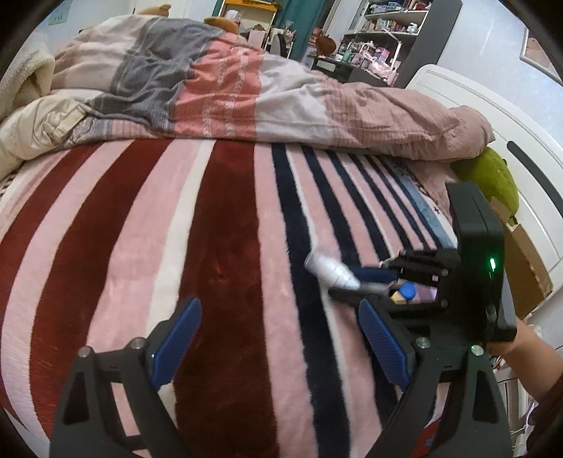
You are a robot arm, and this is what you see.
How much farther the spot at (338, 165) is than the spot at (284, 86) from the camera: 7.8 centimeters.
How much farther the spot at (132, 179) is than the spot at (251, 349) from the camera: 7.4 centimeters.
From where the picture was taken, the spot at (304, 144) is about 45.7 centimeters away.
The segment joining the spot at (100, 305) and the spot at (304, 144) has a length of 47.2 centimeters.
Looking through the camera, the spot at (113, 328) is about 12.2 centimeters away.
